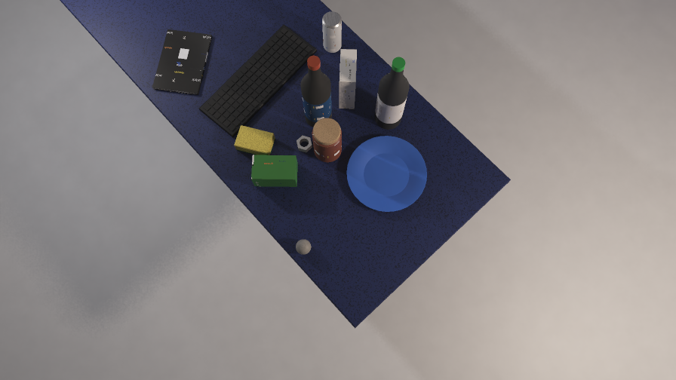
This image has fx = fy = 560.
> please estimate depth for pixel (315, 304)
Give it in cm.
I'd estimate 204 cm.
> Which one is farther, camera-wise: the nut seen at (303, 139) or pixel (289, 350)?
I think pixel (289, 350).
> From the camera's point of view, which is nearer: pixel (282, 267) or pixel (604, 0)?
Looks like pixel (282, 267).
> How far away does the plate seen at (386, 173) sit from the point where this was shot in cm?
I'd estimate 152 cm.
> Estimate, in the real 3D scene, the distance from the nut seen at (303, 139) to pixel (255, 108). Give it in cm.
Estimated: 17 cm.
